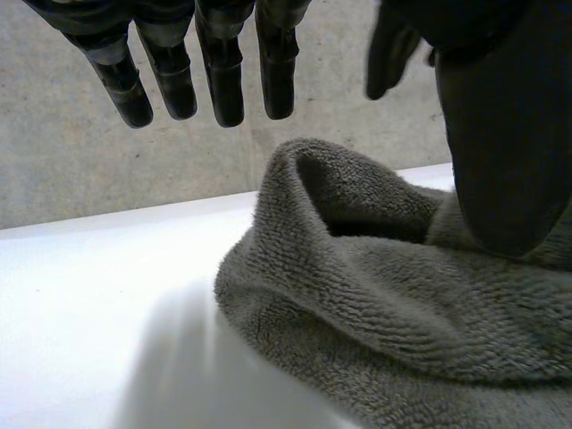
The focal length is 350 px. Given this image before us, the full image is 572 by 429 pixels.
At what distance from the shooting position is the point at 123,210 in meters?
0.672

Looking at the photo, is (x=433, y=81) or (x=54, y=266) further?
(x=433, y=81)

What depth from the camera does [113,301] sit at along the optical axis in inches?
12.43

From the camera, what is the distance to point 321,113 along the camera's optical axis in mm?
711

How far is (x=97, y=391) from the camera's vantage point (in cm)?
21.1

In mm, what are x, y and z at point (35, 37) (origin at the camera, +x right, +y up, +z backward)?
(-419, 301, -580)

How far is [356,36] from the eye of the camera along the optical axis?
2.263 ft

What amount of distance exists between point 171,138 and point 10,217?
323 mm

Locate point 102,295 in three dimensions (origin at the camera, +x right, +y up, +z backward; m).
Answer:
(-0.175, -0.074, -0.329)

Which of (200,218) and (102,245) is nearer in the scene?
(102,245)

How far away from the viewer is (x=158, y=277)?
0.358 metres

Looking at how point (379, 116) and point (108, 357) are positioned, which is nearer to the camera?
point (108, 357)

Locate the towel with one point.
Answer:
(384, 312)

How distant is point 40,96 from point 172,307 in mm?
530

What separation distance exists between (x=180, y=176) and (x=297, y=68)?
1.012 feet

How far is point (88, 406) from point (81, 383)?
2.4 cm

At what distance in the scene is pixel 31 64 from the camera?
58.7cm

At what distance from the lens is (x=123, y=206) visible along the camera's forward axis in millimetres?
671
